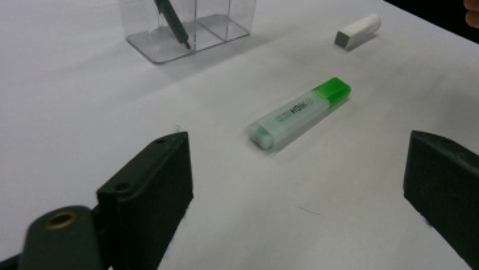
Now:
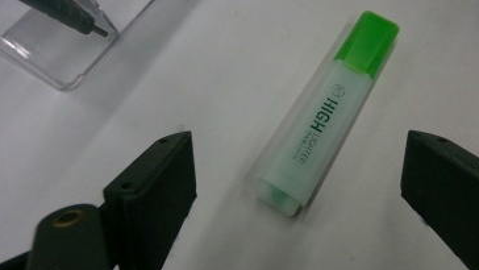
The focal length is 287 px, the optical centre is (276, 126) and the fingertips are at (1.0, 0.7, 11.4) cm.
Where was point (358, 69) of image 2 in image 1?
[323, 95]
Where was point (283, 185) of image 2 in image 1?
[267, 127]
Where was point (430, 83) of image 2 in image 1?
[366, 121]
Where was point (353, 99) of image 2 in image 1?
[316, 107]
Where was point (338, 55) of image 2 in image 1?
[313, 89]
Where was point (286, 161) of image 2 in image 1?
[271, 118]
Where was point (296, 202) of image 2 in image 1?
[272, 138]
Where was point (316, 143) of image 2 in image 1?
[290, 117]
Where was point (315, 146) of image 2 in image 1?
[289, 118]
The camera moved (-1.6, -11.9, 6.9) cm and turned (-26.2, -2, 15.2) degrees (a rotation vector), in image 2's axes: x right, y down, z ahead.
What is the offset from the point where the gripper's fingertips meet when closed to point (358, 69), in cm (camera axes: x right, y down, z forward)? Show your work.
Match in image 1: (323, 95)
Lens distortion: small
Corrected for the turn = (323, 95) rotated by (26.2, 2, -15.2) degrees = (312, -71)
Disparity in y = -71 - 69 = -140 px
Pixels from centre = -71 - 126 = -197 px
Depth = (focal length * move down - pixels from centre * move ahead) / disparity = (287 * (-11.9) - (-197) * 6.9) / (-140) = (-3415.3 - (-1359.3)) / (-140) = -2056 / (-140) = 14.7 cm
Right of the camera = (x - centre x) * depth / focal length = (358 - 276) * 14.7 / 287 = 4.2 cm
Down from the camera = (y - centre y) * depth / focal length = (69 - 126) * 14.7 / 287 = -2.9 cm
From the fingertips = (right, down, depth) - fingertips = (4.2, -2.9, 14.7) - (1.0, 0.7, 11.4) = (3.2, -3.6, 3.3) cm
Would the fingertips close on that exact spot? no
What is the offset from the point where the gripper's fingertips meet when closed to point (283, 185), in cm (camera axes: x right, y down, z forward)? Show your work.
Match in image 1: (267, 127)
Lens distortion: small
Corrected for the turn = (267, 127) rotated by (26.2, 2, -15.2) degrees = (258, -11)
Disparity in y = -11 - 185 = -196 px
Pixels from centre = -11 - 126 = -137 px
Depth = (focal length * move down - pixels from centre * move ahead) / disparity = (287 * (-11.9) - (-137) * 6.9) / (-196) = (-3415.3 - (-945.3)) / (-196) = -2470 / (-196) = 12.6 cm
Right of the camera = (x - centre x) * depth / focal length = (283 - 276) * 12.6 / 287 = 0.3 cm
Down from the camera = (y - centre y) * depth / focal length = (185 - 126) * 12.6 / 287 = 2.6 cm
From the fingertips = (right, down, depth) - fingertips = (0.3, 2.6, 12.6) - (1.0, 0.7, 11.4) = (-0.7, 1.9, 1.2) cm
Would the fingertips close on that exact spot? no
